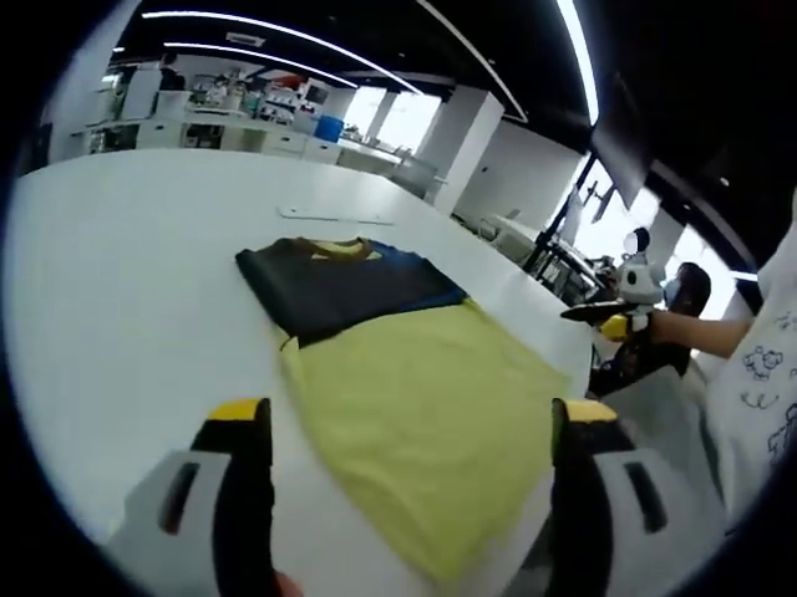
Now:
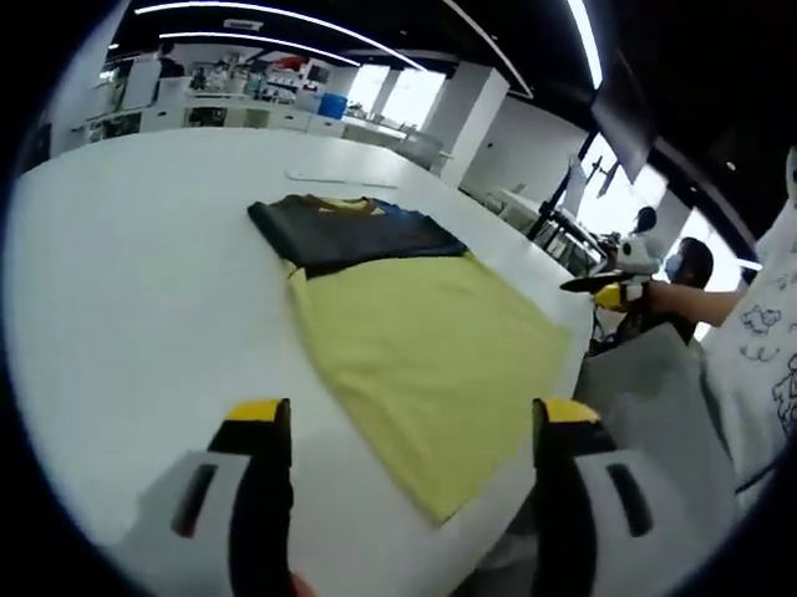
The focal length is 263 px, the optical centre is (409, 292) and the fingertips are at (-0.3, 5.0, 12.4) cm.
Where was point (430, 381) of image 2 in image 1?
[431, 457]
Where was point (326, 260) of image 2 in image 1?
[321, 323]
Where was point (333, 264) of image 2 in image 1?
[327, 327]
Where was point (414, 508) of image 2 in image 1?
[417, 574]
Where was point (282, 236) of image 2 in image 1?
[273, 295]
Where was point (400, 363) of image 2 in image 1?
[400, 440]
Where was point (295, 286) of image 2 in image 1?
[288, 359]
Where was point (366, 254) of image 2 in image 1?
[363, 312]
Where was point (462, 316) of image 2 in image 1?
[464, 378]
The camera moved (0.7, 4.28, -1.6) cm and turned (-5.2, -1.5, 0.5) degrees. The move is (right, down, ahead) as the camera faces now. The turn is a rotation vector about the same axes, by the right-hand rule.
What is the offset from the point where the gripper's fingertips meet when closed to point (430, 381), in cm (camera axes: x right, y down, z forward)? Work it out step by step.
Match in image 1: (431, 457)
Lens distortion: too large to triangulate
Depth by eye ≈ 21.1 cm
Right of the camera ≈ 1.7 cm
Down from the camera ≈ 7.5 cm
Offset = (right, down, depth) - fingertips = (1.7, 7.5, 21.1) - (-0.3, 5.0, 12.4) = (2.0, 2.5, 8.7) cm
Would the fingertips close on that exact spot? no
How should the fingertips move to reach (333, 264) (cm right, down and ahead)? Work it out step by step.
Match in image 1: (327, 327)
Lens distortion: too large to triangulate
Depth by eye ≈ 27.2 cm
Right of the camera ≈ -8.2 cm
Down from the camera ≈ -3.0 cm
Offset = (right, down, depth) - fingertips = (-8.2, -3.0, 27.2) - (-0.3, 5.0, 12.4) = (-7.9, -8.0, 14.8) cm
Would the fingertips close on that exact spot? no
